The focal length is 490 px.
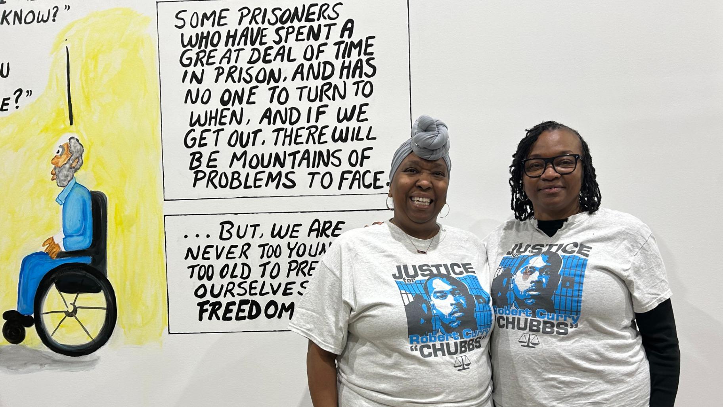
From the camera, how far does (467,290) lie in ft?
4.07

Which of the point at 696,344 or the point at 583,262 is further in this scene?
the point at 696,344

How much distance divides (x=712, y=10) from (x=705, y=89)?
302 mm

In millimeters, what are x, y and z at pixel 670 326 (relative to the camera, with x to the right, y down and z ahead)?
(781, 310, 1228)

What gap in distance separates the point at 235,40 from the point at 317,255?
88 centimetres

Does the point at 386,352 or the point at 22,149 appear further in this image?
the point at 22,149

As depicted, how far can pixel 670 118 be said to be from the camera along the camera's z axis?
184cm

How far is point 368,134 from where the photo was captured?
1.84 metres

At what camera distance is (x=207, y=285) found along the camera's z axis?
186cm

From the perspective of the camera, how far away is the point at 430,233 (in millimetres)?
1355

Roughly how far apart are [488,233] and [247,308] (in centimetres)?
96

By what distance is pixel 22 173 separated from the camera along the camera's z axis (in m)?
1.89

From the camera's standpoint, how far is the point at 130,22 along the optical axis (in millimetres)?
1867

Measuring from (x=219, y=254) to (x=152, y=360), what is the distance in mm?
477

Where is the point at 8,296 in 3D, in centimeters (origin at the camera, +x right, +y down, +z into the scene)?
(-136, 36, 187)

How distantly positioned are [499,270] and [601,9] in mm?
1178

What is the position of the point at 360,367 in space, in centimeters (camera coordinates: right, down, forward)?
(0, 41, 122)

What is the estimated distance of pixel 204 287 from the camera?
6.09ft

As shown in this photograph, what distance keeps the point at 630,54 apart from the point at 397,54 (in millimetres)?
882

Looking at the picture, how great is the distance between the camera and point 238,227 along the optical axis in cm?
185

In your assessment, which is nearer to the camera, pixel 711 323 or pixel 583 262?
pixel 583 262
